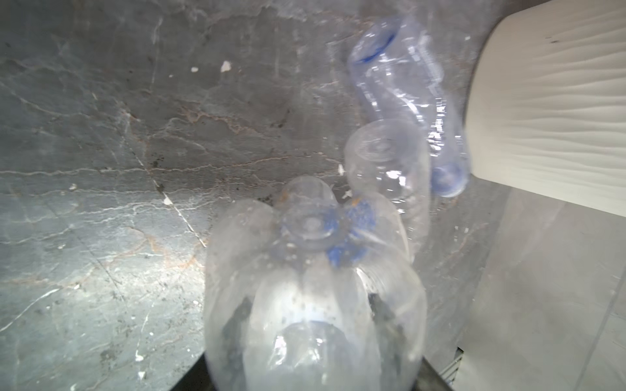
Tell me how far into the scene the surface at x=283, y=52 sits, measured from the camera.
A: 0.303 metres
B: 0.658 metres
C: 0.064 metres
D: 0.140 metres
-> D: 0.140 metres
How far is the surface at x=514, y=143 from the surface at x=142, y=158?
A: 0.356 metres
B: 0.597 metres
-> A: 0.356 metres
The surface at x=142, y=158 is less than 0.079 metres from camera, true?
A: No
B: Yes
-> A: No
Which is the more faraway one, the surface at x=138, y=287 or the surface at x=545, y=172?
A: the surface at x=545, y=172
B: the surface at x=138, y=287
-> A: the surface at x=545, y=172
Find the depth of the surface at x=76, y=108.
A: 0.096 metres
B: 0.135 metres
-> A: 0.096 metres
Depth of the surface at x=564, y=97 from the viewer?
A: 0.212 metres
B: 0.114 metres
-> A: 0.212 metres
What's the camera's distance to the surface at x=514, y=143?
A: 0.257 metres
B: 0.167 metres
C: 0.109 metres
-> A: 0.257 metres
